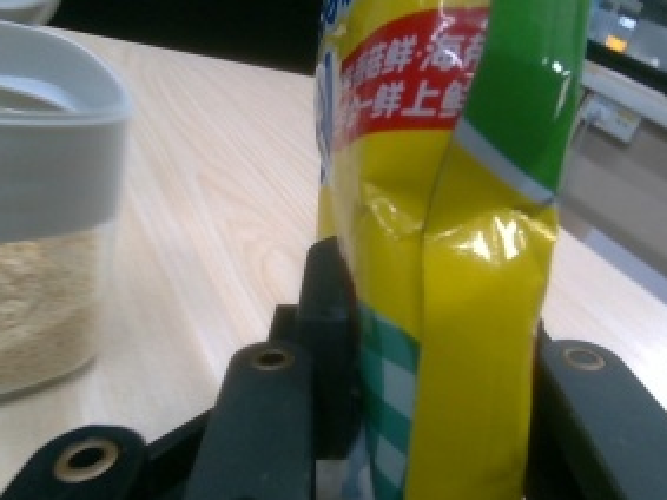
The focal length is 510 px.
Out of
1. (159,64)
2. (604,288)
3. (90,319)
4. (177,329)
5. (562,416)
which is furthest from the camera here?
(159,64)

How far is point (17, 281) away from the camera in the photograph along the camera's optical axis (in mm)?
162

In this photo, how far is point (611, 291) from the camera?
1.396ft

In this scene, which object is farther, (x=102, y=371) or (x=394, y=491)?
(x=102, y=371)

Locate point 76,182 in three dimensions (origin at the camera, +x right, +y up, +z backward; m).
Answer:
(-0.071, 0.019, -0.143)

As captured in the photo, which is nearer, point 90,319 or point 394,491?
point 394,491

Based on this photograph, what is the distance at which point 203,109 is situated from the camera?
454 millimetres

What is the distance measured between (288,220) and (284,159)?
3.81 inches

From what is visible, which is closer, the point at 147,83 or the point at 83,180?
the point at 83,180

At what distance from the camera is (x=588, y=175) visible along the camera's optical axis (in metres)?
1.560

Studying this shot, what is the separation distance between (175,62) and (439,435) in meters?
0.545

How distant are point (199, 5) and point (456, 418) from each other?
3.149 feet

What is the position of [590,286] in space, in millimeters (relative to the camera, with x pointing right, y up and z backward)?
(214, -30, -420)

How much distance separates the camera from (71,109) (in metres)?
0.165

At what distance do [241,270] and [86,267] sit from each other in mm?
115

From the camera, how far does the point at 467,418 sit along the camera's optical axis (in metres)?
0.062

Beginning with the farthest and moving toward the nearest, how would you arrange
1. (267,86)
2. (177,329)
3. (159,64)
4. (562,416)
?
(267,86) > (159,64) > (177,329) > (562,416)

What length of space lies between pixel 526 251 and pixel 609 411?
0.074 feet

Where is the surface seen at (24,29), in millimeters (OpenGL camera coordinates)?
(-102, 73, -170)

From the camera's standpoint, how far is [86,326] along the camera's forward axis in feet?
0.607

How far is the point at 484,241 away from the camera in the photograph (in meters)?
0.060

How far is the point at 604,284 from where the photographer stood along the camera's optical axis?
0.433 metres
